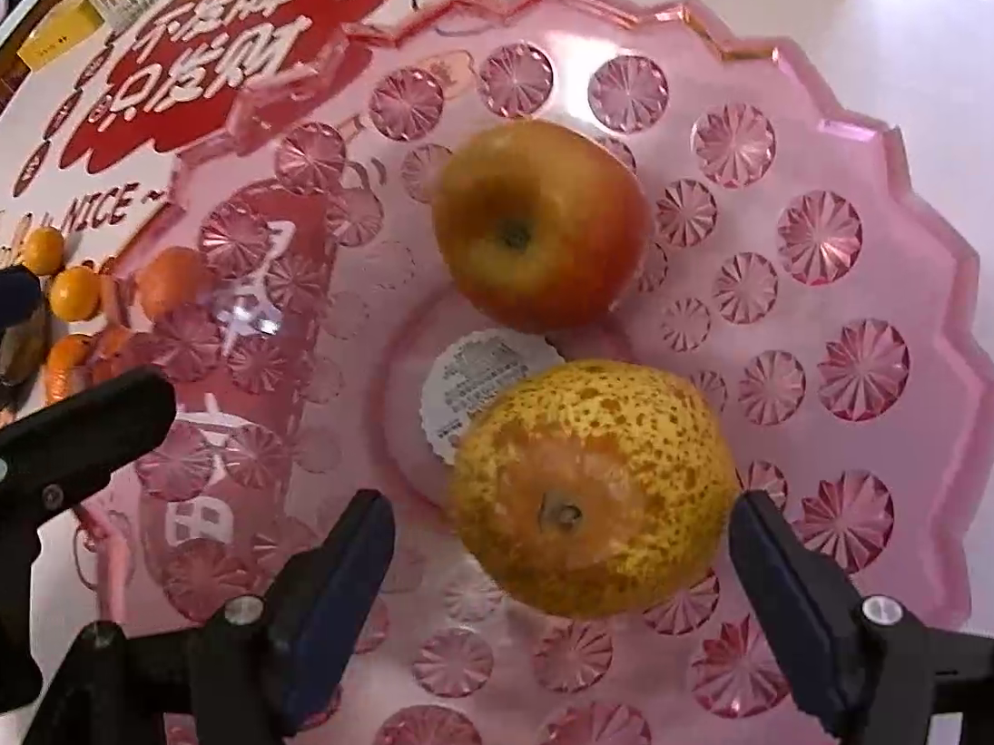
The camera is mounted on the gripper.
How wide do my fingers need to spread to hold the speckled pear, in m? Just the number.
0.066
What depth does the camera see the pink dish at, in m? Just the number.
0.129
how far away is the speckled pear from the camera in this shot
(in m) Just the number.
0.113
